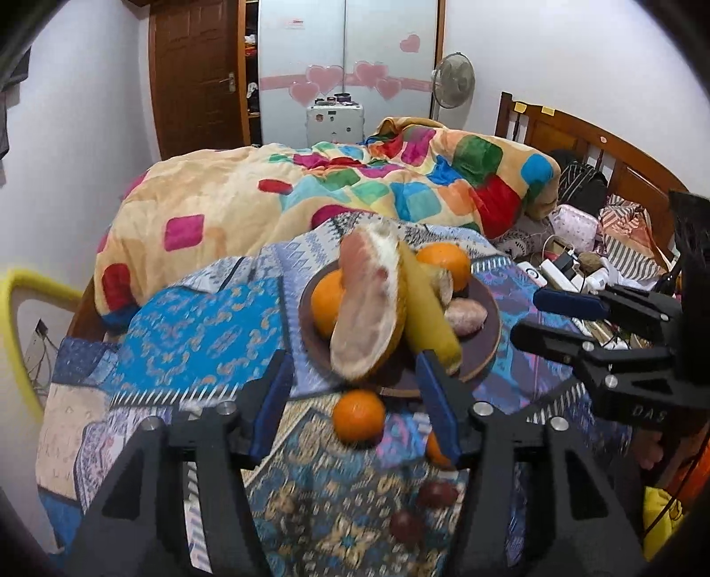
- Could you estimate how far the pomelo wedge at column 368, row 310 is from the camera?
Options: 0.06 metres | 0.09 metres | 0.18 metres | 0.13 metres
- 0.18 metres
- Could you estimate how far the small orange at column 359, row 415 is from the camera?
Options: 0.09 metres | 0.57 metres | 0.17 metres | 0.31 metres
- 0.17 metres
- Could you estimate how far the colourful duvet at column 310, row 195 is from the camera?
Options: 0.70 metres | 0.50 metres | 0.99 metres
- 0.50 metres
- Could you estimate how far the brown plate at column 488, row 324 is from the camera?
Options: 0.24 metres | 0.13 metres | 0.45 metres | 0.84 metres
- 0.24 metres
